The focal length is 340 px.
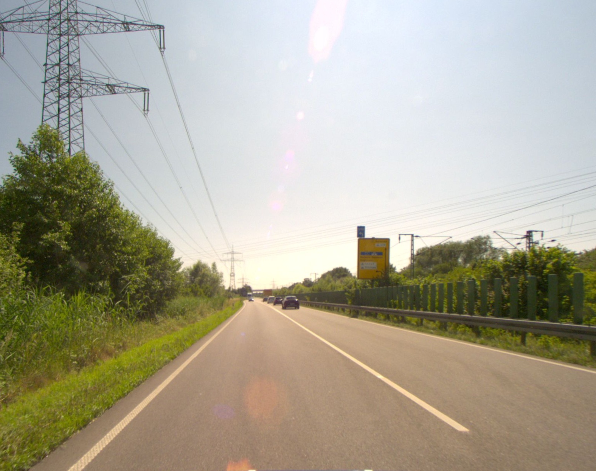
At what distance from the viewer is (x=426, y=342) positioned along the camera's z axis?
11.6 meters

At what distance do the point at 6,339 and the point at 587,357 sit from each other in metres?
12.8

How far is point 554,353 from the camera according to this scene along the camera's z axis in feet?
30.7

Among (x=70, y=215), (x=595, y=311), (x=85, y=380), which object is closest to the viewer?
(x=85, y=380)

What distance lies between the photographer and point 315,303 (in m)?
41.7

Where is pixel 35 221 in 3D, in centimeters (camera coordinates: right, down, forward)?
(-898, -53, 1098)

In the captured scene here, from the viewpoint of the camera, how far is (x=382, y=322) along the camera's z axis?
62.2 feet

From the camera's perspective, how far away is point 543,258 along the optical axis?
48.8 ft

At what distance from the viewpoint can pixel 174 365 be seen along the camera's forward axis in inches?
309

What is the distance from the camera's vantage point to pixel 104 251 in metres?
13.2

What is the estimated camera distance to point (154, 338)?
1308 cm

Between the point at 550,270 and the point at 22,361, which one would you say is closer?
the point at 22,361

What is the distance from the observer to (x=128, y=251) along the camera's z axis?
14.2m

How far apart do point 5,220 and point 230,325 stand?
1140 centimetres

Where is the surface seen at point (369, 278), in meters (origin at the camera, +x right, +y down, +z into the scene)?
(5.38, 3.43, 27.40)

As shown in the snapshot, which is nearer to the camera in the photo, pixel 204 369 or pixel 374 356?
pixel 204 369

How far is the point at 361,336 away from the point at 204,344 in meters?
6.17

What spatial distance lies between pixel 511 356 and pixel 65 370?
10.6 metres

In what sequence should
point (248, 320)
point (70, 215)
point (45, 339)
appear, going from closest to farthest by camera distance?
1. point (45, 339)
2. point (70, 215)
3. point (248, 320)

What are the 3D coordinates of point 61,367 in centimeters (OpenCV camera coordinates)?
(-544, 295, 689)

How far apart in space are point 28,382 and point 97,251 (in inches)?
340

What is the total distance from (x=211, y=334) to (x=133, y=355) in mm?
5355
